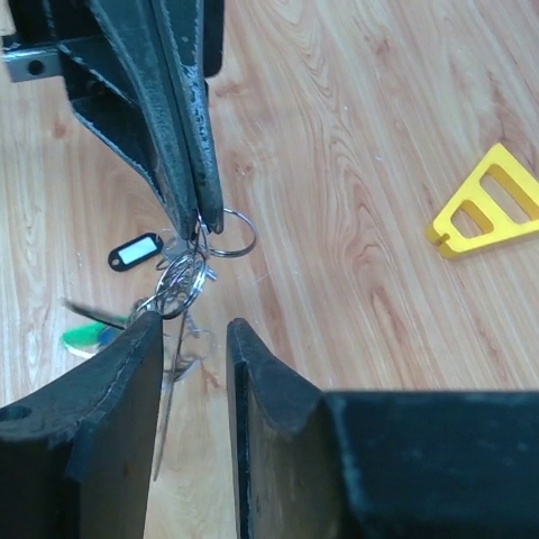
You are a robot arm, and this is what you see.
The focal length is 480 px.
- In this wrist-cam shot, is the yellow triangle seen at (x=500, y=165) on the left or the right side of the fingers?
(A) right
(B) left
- (A)
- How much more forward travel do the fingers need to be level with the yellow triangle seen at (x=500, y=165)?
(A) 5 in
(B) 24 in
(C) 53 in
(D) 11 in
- (D)
